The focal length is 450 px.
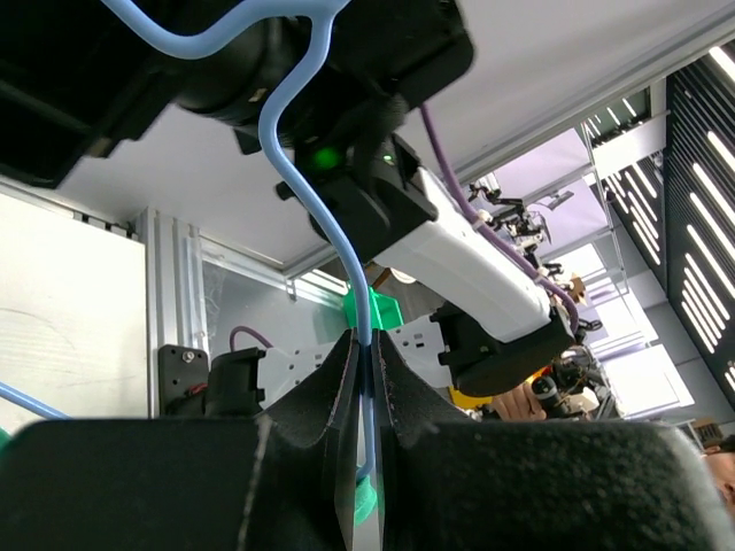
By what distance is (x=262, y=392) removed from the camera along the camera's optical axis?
46.1cm

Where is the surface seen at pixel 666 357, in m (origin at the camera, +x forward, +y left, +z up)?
(4.511, -2.999, -0.758)

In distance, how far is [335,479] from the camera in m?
0.065

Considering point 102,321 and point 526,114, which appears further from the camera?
point 526,114

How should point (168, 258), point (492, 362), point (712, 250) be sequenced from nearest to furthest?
point (492, 362) < point (168, 258) < point (712, 250)

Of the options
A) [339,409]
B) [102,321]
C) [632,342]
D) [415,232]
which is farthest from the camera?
[632,342]

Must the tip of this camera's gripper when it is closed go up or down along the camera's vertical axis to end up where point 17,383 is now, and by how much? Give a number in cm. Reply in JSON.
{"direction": "down", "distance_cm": 7.7}

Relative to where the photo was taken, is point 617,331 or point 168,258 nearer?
point 168,258

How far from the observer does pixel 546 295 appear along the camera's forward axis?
1.275ft

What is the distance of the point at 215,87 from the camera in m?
0.158

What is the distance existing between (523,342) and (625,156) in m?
4.591

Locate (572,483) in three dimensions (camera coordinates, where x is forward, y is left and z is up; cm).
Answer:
(3.1, -1.4, -1.4)

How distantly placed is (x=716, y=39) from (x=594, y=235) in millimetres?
3768

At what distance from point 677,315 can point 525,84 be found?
4.956 metres

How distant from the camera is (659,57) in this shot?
0.612m

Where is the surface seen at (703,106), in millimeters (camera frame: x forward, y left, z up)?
(3443, -2575, 1364)

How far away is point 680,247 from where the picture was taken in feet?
14.085

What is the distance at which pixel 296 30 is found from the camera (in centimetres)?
17.5

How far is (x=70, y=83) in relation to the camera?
0.413 feet

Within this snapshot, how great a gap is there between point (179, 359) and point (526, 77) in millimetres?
584

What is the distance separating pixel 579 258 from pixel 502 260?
4.879 m

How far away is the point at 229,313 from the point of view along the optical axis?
0.692m

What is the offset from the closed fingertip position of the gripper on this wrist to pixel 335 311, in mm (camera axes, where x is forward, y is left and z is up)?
(826, 73, -46)

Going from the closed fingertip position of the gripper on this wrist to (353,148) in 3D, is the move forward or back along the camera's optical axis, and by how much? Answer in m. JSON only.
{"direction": "forward", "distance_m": 0.075}

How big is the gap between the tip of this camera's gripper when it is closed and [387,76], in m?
0.126

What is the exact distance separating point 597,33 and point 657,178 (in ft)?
14.832

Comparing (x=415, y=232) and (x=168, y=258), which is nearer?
(x=415, y=232)
